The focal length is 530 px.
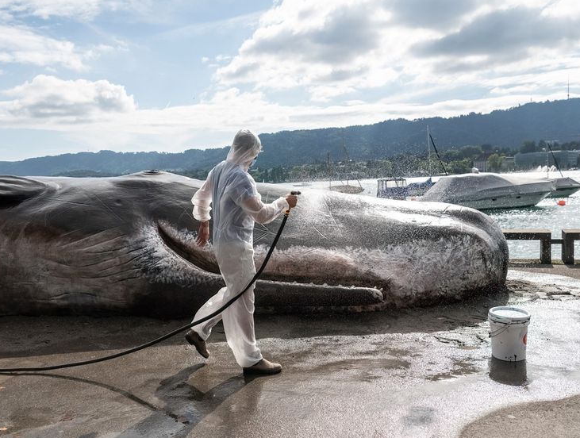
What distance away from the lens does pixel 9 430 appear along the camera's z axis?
3.61m

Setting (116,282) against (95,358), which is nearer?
(95,358)

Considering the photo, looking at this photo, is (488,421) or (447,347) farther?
(447,347)

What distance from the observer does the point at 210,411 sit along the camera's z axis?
12.7 feet

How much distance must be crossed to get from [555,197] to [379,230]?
68.2 m

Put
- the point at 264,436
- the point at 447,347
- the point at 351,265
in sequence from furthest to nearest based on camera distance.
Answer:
the point at 351,265
the point at 447,347
the point at 264,436

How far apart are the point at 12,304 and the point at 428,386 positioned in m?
4.72

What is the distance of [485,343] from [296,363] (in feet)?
6.74

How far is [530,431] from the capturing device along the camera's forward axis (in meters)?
3.52

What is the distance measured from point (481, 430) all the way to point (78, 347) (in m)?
3.87

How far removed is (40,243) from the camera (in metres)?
6.11

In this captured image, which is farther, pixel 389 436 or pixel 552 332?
pixel 552 332

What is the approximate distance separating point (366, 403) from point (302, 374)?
2.51 feet

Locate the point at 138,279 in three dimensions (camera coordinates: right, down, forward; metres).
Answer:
(-1.73, 0.70, 6.05)

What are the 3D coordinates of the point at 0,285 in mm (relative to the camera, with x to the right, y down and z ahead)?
(-3348, 767, 6088)

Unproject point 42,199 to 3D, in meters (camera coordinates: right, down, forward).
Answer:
(-3.04, -0.24, 6.51)

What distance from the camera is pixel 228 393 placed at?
419 centimetres

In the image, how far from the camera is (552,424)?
361 centimetres

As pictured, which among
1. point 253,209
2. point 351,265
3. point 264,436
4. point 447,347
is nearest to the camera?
point 264,436

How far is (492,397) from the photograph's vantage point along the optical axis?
4.07m

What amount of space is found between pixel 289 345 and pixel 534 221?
42.1 m

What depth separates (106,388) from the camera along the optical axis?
4305 mm

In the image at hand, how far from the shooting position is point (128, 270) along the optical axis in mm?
6064
